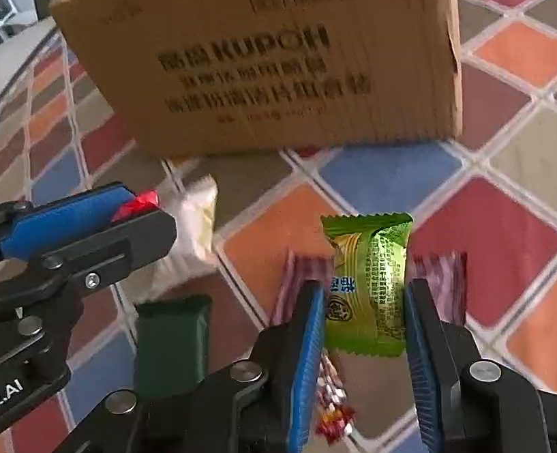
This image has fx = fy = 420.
what is distance of the green snack packet located at (368,286) to the camera
Roughly is fine.
=> 4 inches.
Can you estimate how far the green snack packet located at (368,286) is from the surface at (13,81)?
Options: 52 inches | 31 inches | 87 inches
=> 31 inches
Seen from the camera, which is farther off, the surface at (66,59) or the surface at (309,54)?
Options: the surface at (309,54) | the surface at (66,59)
=> the surface at (66,59)
Which sits in front relative to the camera, the surface at (13,81) or the surface at (166,51)?
Options: the surface at (166,51) | the surface at (13,81)
=> the surface at (166,51)
How far from the camera would you say the surface at (399,132) is?
Options: 9 inches | 5 inches | 16 inches | 29 inches
=> 9 inches
